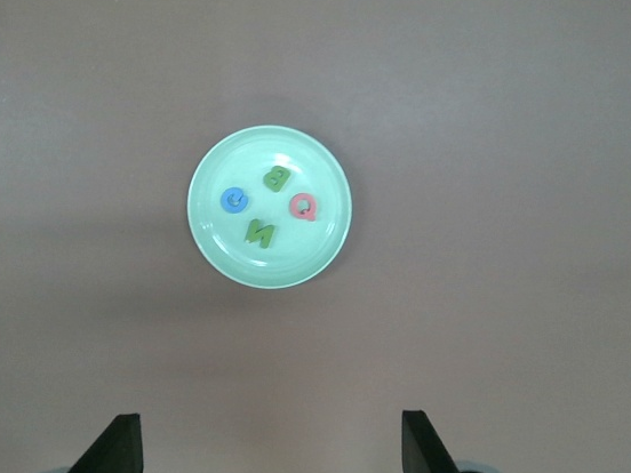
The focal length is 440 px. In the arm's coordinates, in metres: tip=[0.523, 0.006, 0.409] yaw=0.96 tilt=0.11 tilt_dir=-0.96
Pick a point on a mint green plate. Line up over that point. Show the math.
Mint green plate: at (270, 206)
Going straight down, the gripper lands at: (301, 235)
Gap right in the image ≈ -0.039 m
Gap up in the image ≈ 0.038 m
Image right, in the arm's axes = (cos(yaw), sin(yaw)) = (cos(0.96), sin(0.96)) = (0.574, 0.819)
Image up, in the arm's axes = (-sin(yaw), cos(yaw)) = (-0.819, 0.574)
Move = gap right × image right + gap up × image up = -0.039 × (0.574, 0.819) + 0.038 × (-0.819, 0.574) = (-0.054, -0.010) m
Target = tip + move = (0.523, 0.006) + (-0.054, -0.010) = (0.469, -0.004) m
Distance to move = √((-0.054)² + (-0.010)²) = 0.055 m
Lined up to begin with (within 0.02 m)? 0.055 ≥ 0.02, so no
